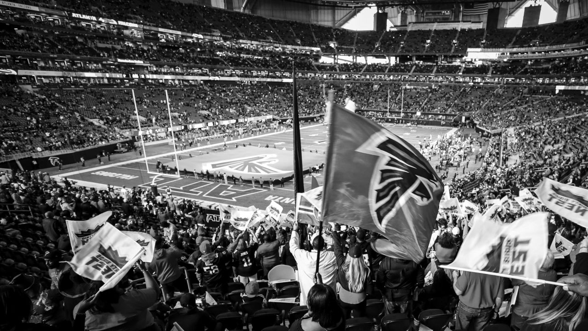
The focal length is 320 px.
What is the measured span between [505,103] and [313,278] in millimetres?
75305

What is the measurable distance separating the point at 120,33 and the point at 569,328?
72.6m

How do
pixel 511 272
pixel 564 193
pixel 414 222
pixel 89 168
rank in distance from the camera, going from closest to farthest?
pixel 511 272 → pixel 414 222 → pixel 564 193 → pixel 89 168

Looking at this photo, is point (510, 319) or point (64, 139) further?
point (64, 139)

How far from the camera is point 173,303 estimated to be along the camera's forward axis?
5473mm

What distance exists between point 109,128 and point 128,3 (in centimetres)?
3823

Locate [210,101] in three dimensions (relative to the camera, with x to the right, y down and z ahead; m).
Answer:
(-17.24, -13.15, 65.19)

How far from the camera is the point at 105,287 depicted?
321cm

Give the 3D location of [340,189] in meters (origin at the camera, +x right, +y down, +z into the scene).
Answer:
(0.60, 0.32, 4.12)

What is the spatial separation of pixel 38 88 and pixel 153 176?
1099 inches

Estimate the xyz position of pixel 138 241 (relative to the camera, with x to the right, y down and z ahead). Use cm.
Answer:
(-321, 157, 652)

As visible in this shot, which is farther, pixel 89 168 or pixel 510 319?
pixel 89 168

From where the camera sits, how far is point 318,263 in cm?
416

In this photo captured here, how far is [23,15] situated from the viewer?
45.6 metres

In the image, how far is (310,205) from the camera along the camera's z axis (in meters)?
7.77

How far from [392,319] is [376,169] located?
1887 mm

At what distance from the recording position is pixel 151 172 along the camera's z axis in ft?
103

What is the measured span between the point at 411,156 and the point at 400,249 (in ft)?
4.17

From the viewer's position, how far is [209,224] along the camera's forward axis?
1118 centimetres

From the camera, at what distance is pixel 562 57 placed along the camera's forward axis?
67.9 metres

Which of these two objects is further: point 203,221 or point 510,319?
point 203,221

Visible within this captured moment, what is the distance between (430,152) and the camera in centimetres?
3516

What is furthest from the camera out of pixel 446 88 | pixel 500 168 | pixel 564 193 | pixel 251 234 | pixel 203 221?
pixel 446 88
